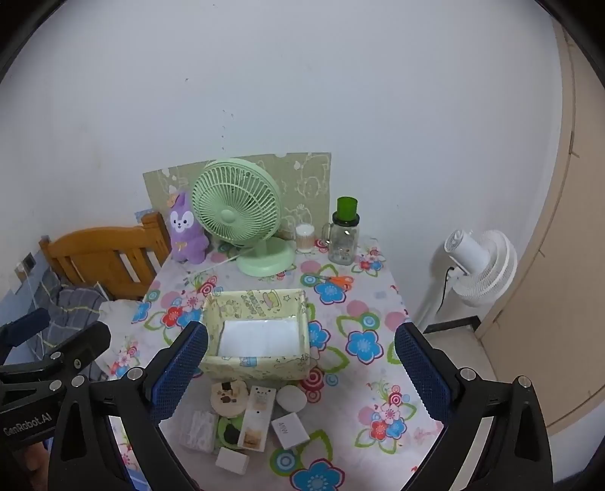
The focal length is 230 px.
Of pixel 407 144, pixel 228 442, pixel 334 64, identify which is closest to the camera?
pixel 228 442

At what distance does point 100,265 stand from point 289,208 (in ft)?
2.932

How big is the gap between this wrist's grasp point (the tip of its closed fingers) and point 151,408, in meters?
0.092

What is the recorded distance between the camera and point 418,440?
275 millimetres

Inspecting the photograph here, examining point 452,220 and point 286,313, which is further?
point 452,220

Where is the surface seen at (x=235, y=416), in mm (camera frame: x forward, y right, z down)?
(325, -114, 274)

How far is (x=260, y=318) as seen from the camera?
491 mm

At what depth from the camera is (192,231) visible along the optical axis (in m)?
0.633

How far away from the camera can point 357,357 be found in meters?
0.430

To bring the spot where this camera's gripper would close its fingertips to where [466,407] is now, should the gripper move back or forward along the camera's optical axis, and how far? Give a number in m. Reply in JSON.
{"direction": "back", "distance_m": 0.082}

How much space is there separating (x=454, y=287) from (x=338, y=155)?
0.605m

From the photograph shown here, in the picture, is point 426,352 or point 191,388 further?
point 191,388

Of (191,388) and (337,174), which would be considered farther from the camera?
(337,174)

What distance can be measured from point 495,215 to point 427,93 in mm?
595

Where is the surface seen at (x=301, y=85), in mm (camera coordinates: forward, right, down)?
(478, 3, -445)

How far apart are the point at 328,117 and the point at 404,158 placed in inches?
10.14

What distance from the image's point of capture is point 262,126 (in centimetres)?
54.7

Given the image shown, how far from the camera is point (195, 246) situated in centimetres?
65.0

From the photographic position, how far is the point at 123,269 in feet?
2.638

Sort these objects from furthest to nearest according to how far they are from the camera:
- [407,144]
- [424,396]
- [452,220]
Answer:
[452,220], [407,144], [424,396]

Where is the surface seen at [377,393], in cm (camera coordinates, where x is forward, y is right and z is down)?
(36.4, 14.3, 25.2)

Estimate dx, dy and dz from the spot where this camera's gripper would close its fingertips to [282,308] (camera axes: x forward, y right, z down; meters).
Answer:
(0.346, -0.040, 0.067)

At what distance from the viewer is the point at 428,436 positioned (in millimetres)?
277

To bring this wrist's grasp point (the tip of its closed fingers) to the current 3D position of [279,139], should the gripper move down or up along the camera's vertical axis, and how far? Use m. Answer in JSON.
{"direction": "up", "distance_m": 0.361}

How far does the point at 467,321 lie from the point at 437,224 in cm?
91.5

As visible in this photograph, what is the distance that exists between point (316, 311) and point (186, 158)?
1.852 feet

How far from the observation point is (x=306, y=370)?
0.369 meters
